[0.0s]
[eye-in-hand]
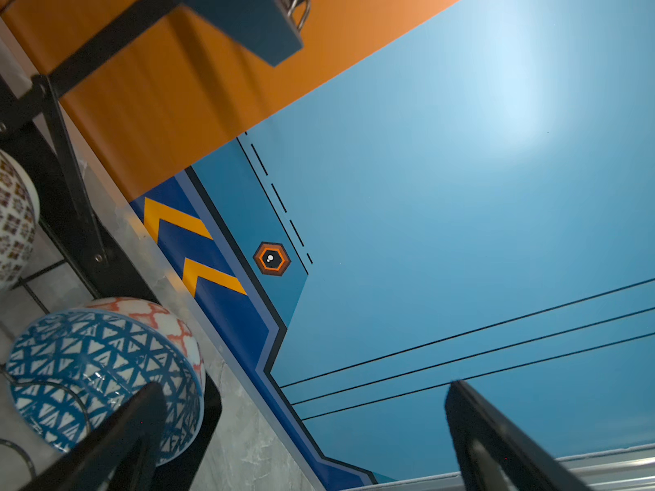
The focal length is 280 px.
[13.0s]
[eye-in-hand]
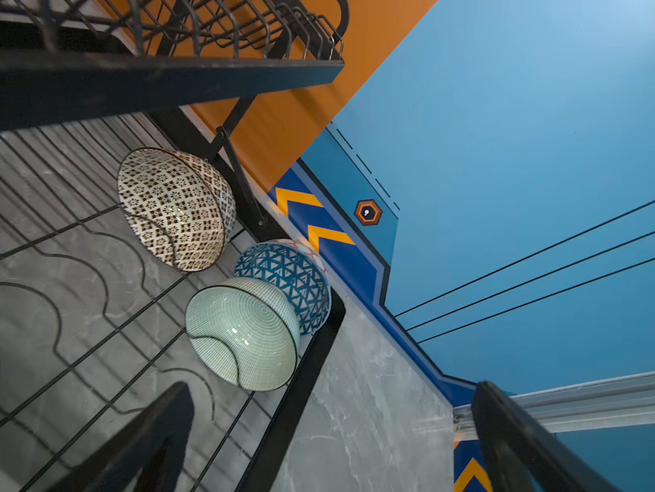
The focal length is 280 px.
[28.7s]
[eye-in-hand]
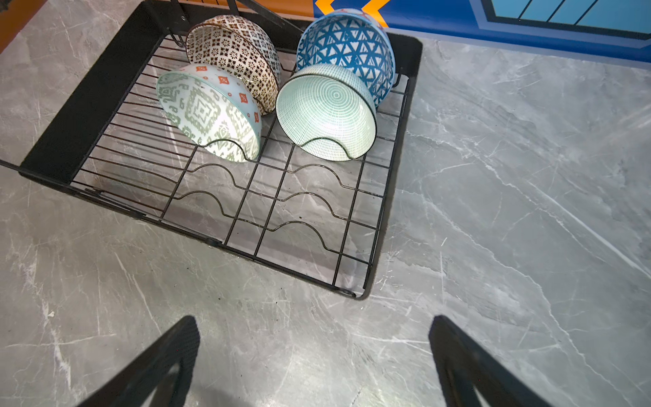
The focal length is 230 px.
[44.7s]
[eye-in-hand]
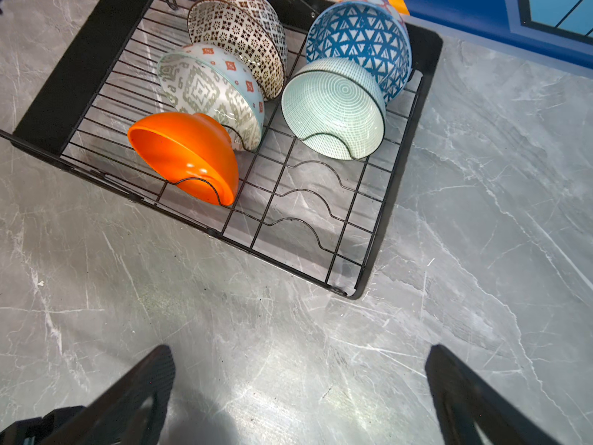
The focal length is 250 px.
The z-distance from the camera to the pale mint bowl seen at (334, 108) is 0.274m.
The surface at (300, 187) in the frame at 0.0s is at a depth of 0.304m.
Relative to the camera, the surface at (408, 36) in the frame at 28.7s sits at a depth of 0.270m.
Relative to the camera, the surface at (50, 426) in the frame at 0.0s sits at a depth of 0.173m.
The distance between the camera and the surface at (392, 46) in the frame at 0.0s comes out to 0.248m.
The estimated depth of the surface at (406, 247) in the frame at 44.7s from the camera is 0.292m.
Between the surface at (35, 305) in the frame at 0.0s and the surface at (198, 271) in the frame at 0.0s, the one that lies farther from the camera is the surface at (198, 271) in the frame at 0.0s.
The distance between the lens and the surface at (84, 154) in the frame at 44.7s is 0.346m.
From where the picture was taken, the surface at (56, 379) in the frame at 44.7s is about 0.299m away.
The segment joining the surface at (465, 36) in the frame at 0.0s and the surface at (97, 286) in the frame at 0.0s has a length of 0.366m.
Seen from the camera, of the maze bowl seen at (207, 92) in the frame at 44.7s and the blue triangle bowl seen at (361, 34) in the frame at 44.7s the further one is the maze bowl.
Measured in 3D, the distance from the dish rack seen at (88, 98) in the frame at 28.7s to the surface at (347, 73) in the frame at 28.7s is 0.348m.
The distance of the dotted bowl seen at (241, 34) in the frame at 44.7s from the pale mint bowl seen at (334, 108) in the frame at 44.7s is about 0.114m.
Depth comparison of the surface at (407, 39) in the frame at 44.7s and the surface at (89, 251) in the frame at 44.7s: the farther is the surface at (89, 251) in the frame at 44.7s.
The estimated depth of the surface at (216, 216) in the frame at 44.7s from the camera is 0.315m.
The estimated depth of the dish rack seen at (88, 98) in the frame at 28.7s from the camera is 0.306m.
